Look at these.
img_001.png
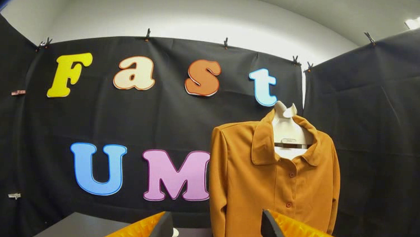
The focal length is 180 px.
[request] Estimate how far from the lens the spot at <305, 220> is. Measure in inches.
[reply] about 16.0 inches
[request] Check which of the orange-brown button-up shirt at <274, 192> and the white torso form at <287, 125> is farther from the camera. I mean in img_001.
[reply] the white torso form
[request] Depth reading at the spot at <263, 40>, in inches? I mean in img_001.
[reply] about 50.4 inches
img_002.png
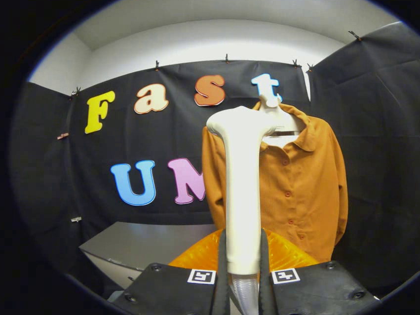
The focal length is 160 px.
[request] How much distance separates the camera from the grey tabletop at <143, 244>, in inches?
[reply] about 17.7 inches
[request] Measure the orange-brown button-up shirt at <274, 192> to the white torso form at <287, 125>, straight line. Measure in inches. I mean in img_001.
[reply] about 8.7 inches
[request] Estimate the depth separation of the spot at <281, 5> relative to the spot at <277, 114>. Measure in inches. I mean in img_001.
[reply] about 39.3 inches
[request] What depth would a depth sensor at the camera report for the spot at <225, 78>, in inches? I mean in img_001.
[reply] about 42.9 inches
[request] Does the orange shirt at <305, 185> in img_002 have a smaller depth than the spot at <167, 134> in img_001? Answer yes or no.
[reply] yes
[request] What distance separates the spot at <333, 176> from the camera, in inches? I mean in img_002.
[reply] about 14.9 inches
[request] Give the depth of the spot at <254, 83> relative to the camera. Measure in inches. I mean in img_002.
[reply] about 38.7 inches
